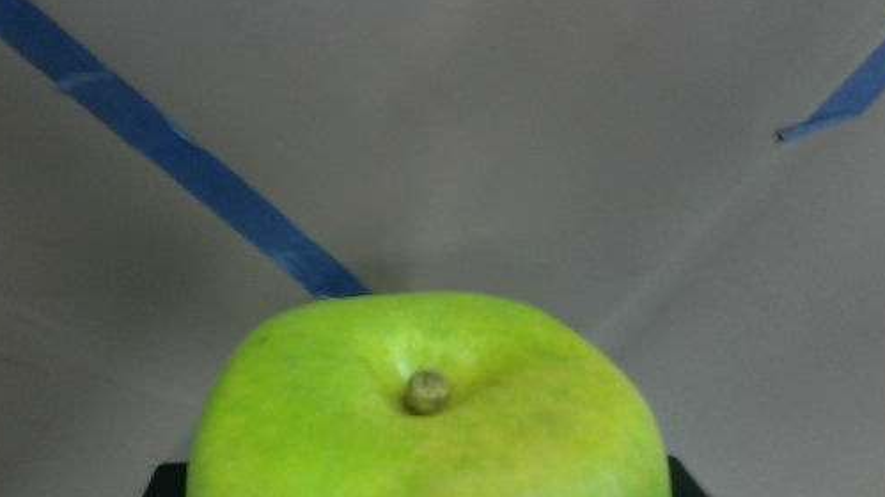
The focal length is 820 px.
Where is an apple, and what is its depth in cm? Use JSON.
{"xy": [421, 453], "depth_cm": 12.1}
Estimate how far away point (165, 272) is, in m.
0.186
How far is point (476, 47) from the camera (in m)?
0.186
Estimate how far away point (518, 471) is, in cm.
11.9
